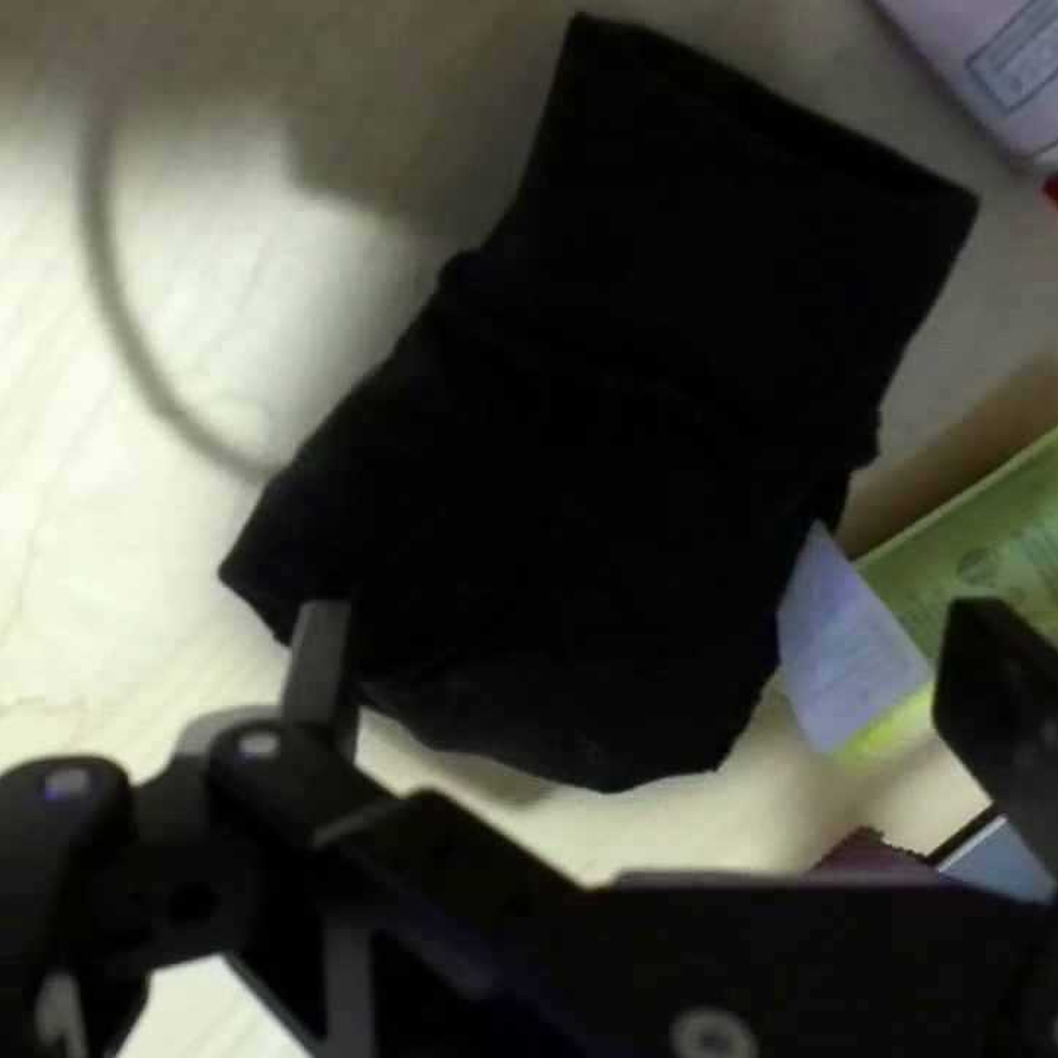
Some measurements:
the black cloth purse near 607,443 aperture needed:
7.7 centimetres
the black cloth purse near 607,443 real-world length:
12.9 centimetres
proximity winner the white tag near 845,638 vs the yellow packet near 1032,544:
the white tag
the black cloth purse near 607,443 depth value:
17.7 centimetres
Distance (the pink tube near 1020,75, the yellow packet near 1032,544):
10.4 centimetres
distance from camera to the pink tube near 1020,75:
17.6 centimetres
